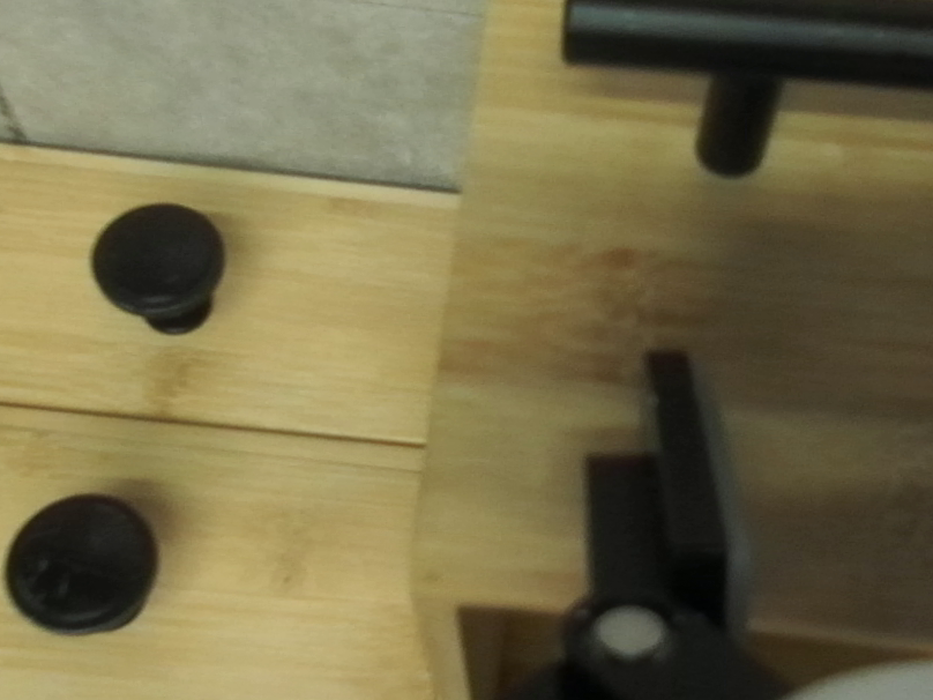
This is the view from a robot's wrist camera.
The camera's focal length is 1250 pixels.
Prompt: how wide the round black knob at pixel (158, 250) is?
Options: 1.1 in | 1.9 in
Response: 1.1 in

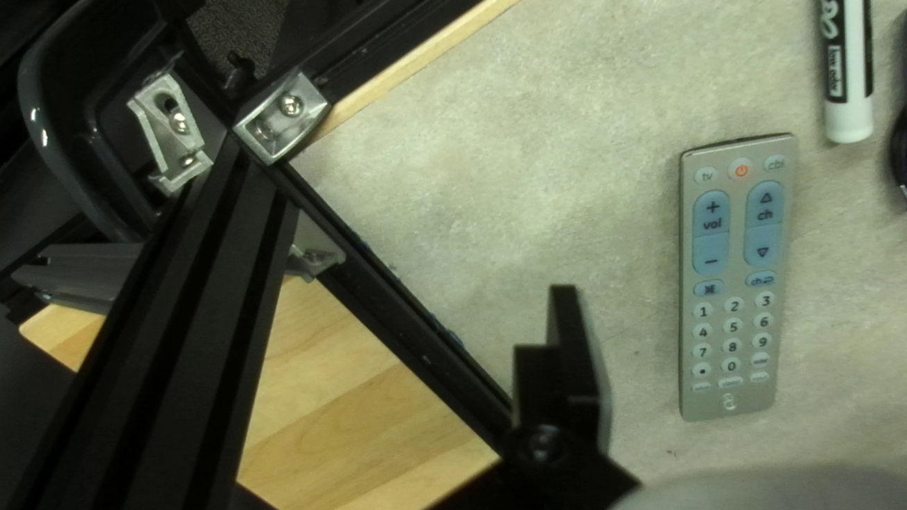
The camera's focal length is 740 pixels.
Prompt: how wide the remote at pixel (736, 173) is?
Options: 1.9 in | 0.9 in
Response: 1.9 in

